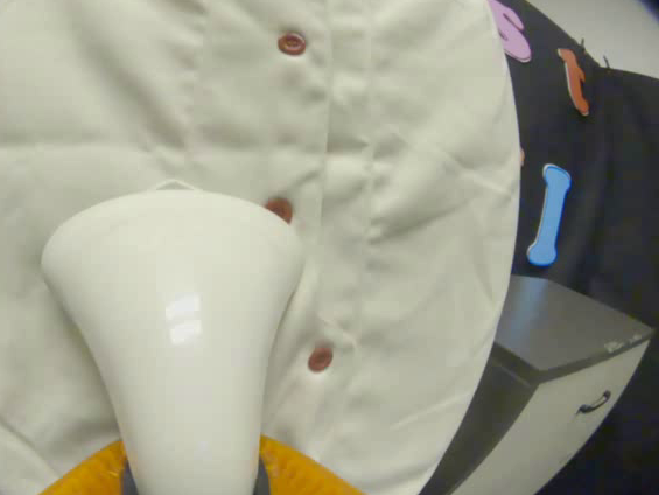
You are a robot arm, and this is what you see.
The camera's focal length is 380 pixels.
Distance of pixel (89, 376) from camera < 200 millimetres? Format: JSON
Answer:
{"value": true}
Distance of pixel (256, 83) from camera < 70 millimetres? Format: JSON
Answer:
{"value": false}
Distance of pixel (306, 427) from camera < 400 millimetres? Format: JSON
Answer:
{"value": true}
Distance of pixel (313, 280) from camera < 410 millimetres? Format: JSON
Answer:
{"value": true}
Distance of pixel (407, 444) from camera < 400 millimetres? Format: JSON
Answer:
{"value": true}
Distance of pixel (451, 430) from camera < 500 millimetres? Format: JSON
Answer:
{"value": true}
